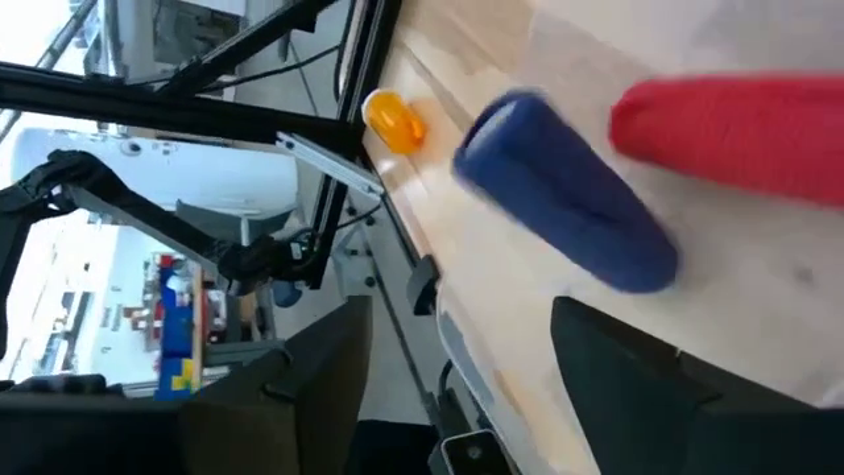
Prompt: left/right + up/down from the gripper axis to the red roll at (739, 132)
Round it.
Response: 9 centimeters right; 4 centimeters up.

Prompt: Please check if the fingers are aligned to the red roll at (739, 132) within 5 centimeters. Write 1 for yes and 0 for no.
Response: 0

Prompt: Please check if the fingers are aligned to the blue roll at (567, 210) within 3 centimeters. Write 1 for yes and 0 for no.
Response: 0

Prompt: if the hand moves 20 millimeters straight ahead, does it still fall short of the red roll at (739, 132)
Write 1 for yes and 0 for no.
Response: 1

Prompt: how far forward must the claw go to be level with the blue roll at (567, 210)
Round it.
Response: 7 centimeters forward.

